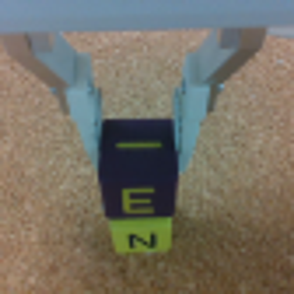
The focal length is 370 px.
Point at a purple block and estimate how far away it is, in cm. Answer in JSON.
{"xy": [138, 169], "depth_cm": 16.7}
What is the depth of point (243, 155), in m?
0.270
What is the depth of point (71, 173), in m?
0.263
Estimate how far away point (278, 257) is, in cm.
22.5
